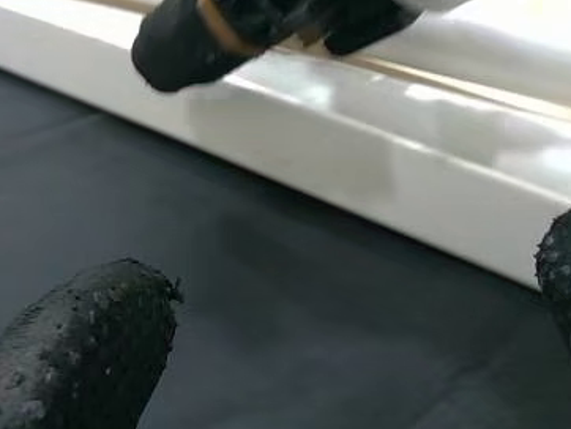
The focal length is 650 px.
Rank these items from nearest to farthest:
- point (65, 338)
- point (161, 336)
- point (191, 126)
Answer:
point (65, 338) < point (161, 336) < point (191, 126)

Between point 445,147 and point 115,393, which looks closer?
point 115,393

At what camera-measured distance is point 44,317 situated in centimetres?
7.4

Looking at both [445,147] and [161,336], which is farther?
[445,147]

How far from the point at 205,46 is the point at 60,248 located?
0.287ft

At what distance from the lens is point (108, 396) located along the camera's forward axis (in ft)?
0.25

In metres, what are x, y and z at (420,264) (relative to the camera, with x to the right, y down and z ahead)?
(0.046, 0.017, 0.217)

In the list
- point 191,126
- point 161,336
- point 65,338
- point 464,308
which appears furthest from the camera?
point 191,126

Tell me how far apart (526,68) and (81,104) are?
0.20 meters

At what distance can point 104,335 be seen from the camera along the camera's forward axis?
0.08 metres

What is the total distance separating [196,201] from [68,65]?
10.2 cm

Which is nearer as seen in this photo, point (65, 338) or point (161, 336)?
point (65, 338)

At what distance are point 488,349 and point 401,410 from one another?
36 millimetres

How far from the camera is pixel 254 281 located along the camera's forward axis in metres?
0.21

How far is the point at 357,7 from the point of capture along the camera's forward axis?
170 millimetres

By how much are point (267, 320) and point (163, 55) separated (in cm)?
8.9

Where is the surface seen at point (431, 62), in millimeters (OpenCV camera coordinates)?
(53, -56, 231)

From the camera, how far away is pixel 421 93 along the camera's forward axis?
0.22m

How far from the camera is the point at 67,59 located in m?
0.29

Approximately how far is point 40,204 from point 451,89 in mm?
157

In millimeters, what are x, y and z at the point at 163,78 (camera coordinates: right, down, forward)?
(-40, -45, 213)

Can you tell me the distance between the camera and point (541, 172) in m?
0.20

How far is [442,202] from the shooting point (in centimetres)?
21.3
